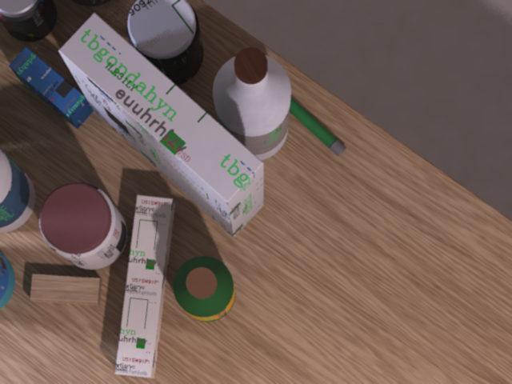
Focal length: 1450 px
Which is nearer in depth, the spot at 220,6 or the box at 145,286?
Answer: It's the box at 145,286.
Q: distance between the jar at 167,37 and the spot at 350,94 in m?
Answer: 0.86m
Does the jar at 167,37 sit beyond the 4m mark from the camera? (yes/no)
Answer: no
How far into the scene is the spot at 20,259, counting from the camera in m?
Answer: Estimated at 1.57m.
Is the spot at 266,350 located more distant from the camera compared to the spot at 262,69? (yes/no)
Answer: yes
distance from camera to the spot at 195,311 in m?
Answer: Estimated at 1.45m.
